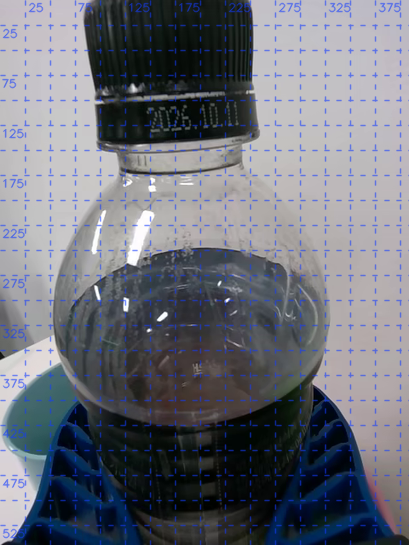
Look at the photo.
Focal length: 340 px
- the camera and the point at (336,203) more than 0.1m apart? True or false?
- true
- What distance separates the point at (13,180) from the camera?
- around 0.80m
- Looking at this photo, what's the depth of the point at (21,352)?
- around 0.91m
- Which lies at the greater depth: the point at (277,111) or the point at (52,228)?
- the point at (52,228)
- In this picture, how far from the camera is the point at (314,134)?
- around 0.27m
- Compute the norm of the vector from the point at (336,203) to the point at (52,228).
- around 0.64m
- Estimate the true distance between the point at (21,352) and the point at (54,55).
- around 0.73m
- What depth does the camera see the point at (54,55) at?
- around 0.49m
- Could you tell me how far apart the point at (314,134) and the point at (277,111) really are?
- around 0.04m
